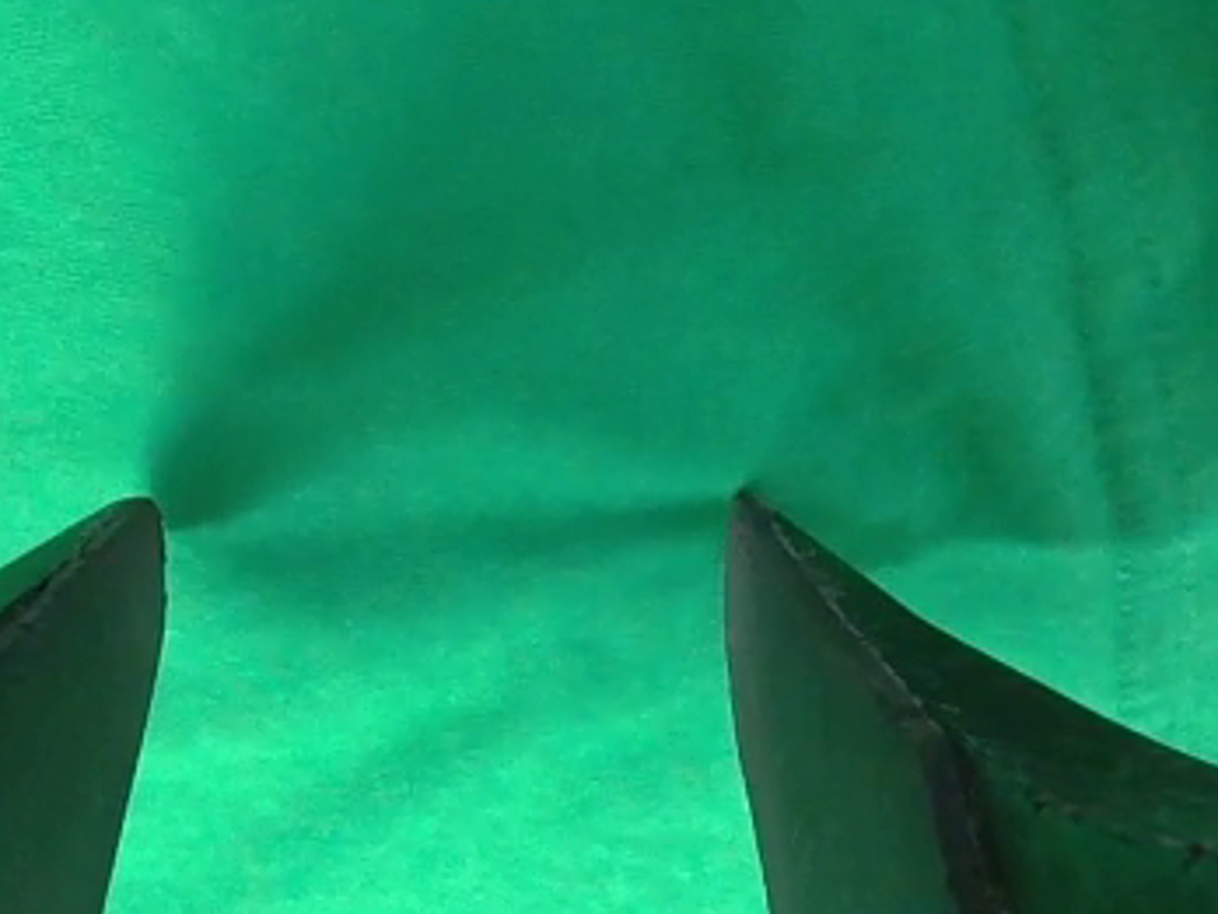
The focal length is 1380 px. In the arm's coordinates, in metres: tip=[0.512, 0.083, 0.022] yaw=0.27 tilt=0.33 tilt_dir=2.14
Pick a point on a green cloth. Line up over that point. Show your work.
Green cloth: pixel (432, 54)
Spot straight below the gripper: (440, 521)
Error right in the image ≈ 0.000 m
Error up in the image ≈ 0.054 m
Image right, in the arm's axes = (cos(yaw), sin(yaw)) = (cos(0.27), sin(0.27)) = (0.964, 0.267)
Image up, in the arm's axes = (-sin(yaw), cos(yaw)) = (-0.267, 0.964)
Move = error right * image right + error up * image up = 0.000 * (0.964, 0.267) + 0.054 * (-0.267, 0.964) = (-0.014, 0.052) m
Goal = tip + move = (0.512, 0.083) + (-0.014, 0.052) = (0.498, 0.135) m
Distance to move = sqrt((-0.014)^2 + 0.052^2) = 0.054 m
Lined up before moving (within 0.02 m)? 0.054 >= 0.02, so no
